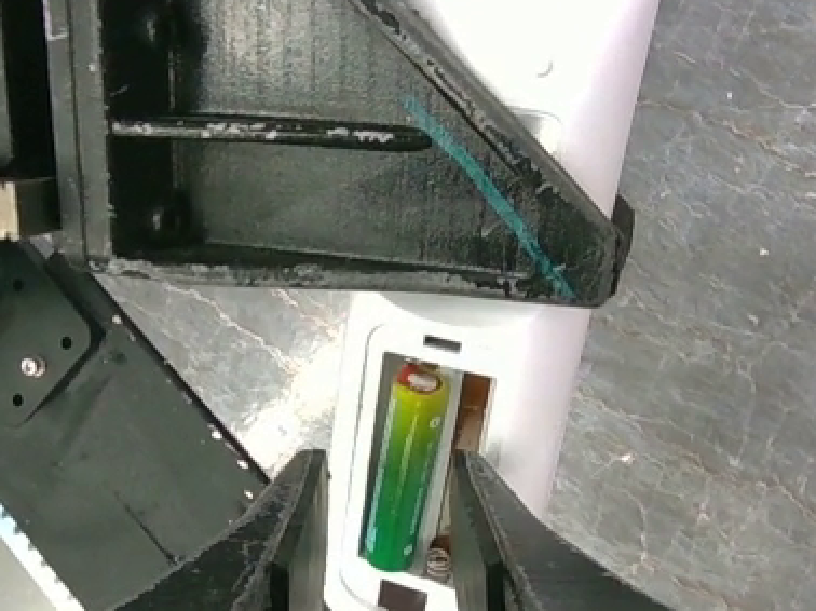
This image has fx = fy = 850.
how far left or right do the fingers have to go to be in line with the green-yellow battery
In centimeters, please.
0.6 cm to the right
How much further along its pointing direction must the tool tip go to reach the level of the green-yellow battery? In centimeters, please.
About 1.1 cm
